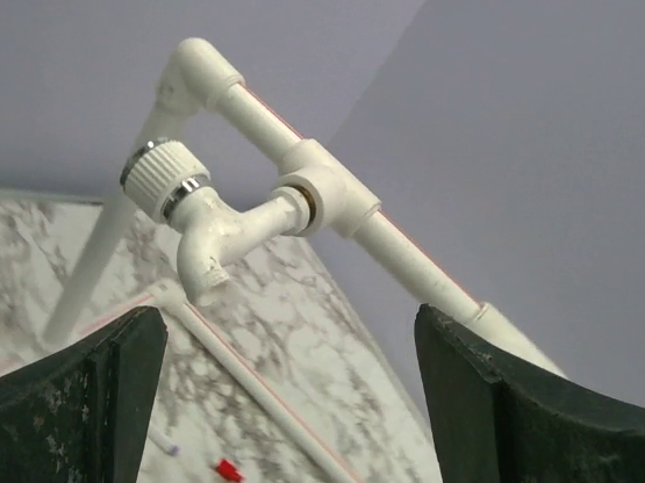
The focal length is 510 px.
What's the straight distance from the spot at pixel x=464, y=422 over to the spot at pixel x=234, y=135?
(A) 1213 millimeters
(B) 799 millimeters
B
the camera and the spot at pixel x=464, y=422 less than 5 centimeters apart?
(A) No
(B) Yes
A
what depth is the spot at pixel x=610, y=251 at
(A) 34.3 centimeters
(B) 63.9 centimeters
B
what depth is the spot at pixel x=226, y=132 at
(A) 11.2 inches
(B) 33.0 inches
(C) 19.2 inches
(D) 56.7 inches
B
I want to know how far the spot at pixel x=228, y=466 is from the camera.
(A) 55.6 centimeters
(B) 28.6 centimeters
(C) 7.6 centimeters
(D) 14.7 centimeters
A
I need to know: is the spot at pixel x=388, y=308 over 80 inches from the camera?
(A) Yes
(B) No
B
